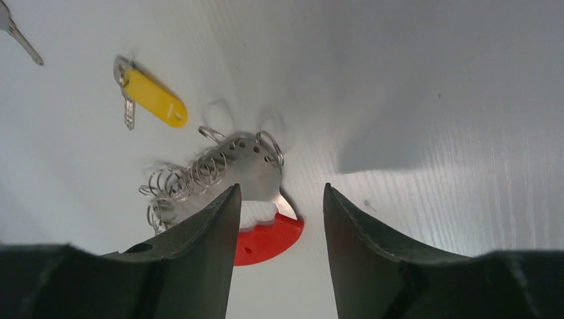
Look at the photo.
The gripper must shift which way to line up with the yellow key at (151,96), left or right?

Left

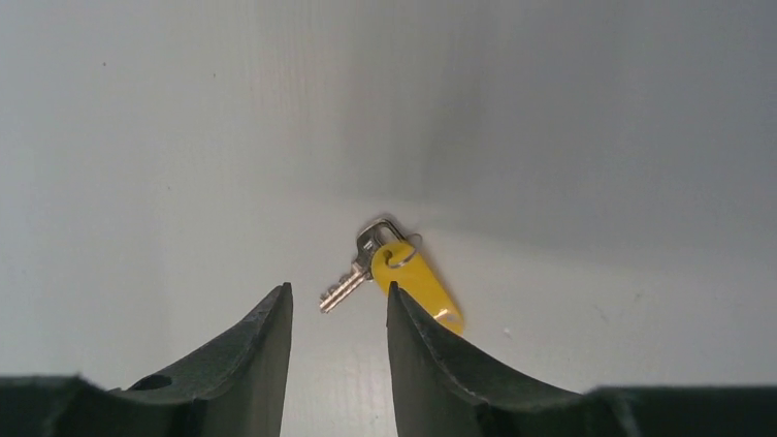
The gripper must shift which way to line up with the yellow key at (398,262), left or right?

Right

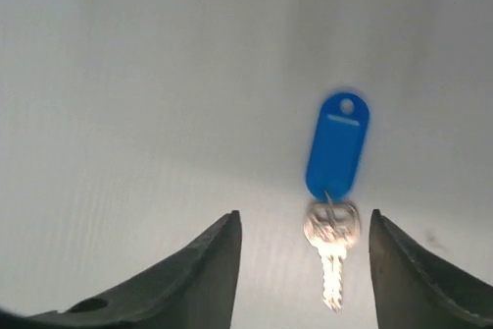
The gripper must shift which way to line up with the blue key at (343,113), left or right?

Right

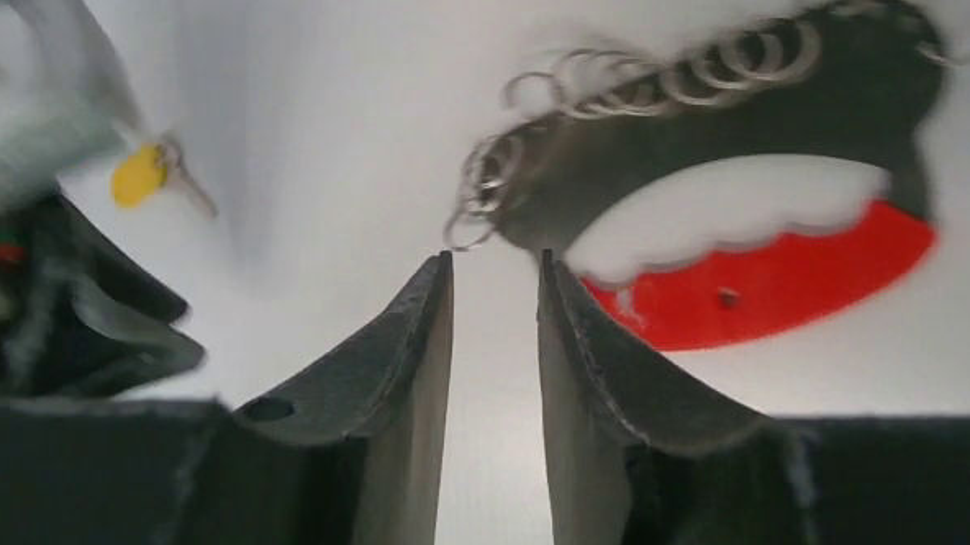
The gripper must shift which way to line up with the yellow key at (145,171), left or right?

Left

